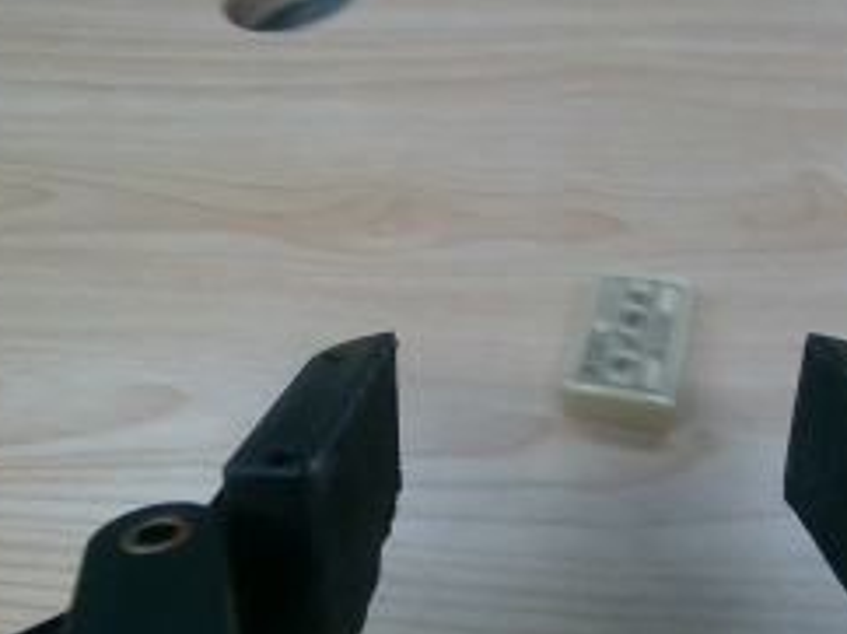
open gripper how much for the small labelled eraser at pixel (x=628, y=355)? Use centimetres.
Around 2.1 centimetres, I'd say.

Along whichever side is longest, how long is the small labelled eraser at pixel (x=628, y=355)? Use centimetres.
I'd put the small labelled eraser at pixel (x=628, y=355) at 3.3 centimetres.

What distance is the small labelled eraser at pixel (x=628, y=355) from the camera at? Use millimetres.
Roughly 152 millimetres.

